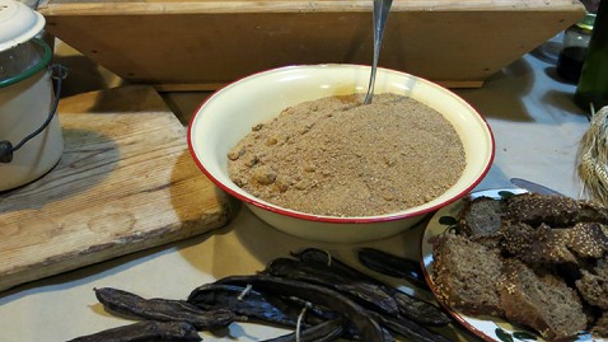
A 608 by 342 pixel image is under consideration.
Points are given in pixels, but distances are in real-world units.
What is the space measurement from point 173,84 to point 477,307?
2.56 ft

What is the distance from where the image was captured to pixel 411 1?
955mm

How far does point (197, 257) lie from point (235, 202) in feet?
0.39

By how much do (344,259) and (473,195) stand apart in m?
0.22

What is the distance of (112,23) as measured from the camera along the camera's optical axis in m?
0.96

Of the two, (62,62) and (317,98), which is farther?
(62,62)

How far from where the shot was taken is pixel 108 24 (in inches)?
37.8

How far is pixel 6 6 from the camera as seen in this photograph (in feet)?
2.67

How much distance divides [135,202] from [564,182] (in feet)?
2.26

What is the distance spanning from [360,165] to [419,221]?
0.43 ft

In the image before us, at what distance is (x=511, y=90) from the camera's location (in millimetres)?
1201

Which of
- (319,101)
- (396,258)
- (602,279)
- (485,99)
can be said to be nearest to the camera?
(602,279)

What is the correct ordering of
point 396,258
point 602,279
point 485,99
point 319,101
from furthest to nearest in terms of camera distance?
point 485,99
point 319,101
point 396,258
point 602,279

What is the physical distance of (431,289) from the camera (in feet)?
2.30

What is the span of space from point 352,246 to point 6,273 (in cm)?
46

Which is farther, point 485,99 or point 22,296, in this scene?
point 485,99

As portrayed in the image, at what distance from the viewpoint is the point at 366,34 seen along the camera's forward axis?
101cm

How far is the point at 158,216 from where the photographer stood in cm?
83

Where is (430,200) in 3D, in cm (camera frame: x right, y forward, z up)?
(17, 75, -4)

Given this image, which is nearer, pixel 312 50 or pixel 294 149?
pixel 294 149

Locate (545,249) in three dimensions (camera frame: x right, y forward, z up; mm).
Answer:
(285, 675, -93)

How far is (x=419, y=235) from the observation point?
2.74 feet

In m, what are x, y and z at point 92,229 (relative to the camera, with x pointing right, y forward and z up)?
(-0.30, 0.81, -0.08)
